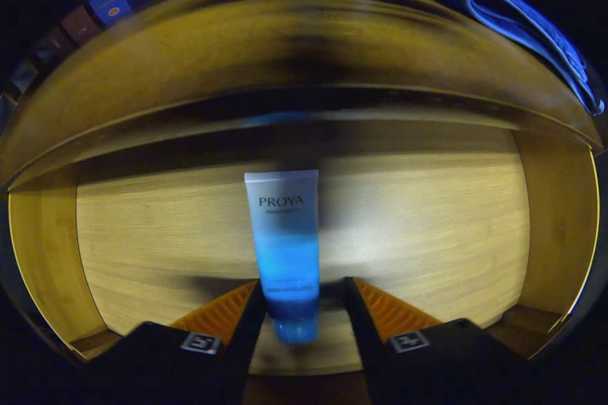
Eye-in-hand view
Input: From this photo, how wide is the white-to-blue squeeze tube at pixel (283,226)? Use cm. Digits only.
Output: 3.3
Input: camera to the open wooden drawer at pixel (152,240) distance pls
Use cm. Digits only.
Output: 14.7
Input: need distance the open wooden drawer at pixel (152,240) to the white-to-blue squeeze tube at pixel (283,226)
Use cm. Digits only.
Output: 12.4
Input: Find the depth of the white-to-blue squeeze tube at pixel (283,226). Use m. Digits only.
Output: 0.107
